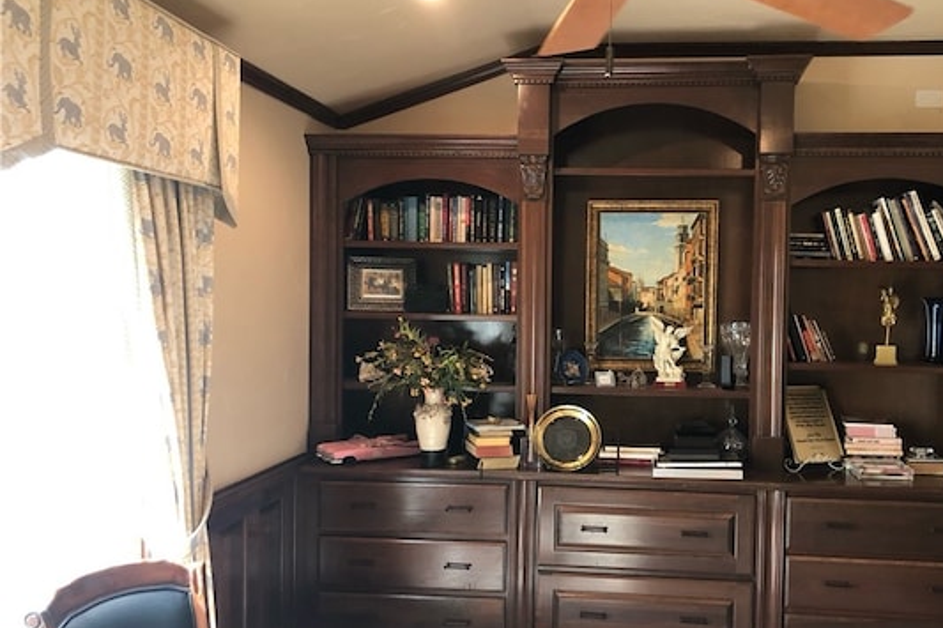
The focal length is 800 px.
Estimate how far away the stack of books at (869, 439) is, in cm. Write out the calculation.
Edges: (843, 439), (902, 441)
Real span ~ 24.9 cm
Apparent span = sqrt((902 - 843)**2 + (441 - 439)**2) = 59 px
Depth = focal length * real span / apparent span = 800 * 24.9 / 59 = 337.6 cm
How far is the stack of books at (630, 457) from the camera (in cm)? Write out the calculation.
Edges: (598, 454), (660, 456)
Real span ~ 26.6 cm
Apparent span = sqrt((660 - 598)**2 + (456 - 454)**2) = 62 px
Depth = focal length * real span / apparent span = 800 * 26.6 / 62 = 343.2 cm
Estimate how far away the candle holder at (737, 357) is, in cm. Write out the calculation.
Edges: (735, 320), (735, 386)
Real span ~ 29.2 cm
Apparent span = 386 - 320 = 66 px
Depth = focal length * real span / apparent span = 800 * 29.2 / 66 = 353.9 cm
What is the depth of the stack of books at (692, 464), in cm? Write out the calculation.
Edges: (652, 466), (743, 467)
Real span ~ 37.1 cm
Apparent span = sqrt((743 - 652)**2 + (467 - 466)**2) = 91 px
Depth = focal length * real span / apparent span = 800 * 37.1 / 91 = 326.2 cm
